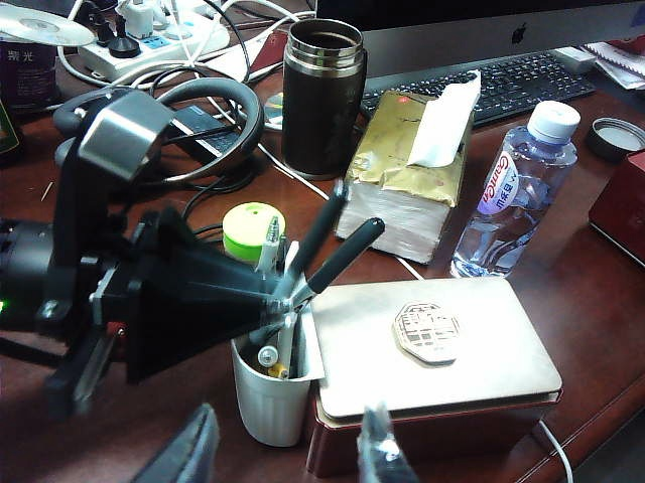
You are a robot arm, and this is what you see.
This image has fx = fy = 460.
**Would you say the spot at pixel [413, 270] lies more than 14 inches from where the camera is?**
Yes.

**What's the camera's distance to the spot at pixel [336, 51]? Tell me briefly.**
17.6 inches or so.

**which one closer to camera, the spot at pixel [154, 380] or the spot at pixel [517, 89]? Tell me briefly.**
Looks like the spot at pixel [154, 380].

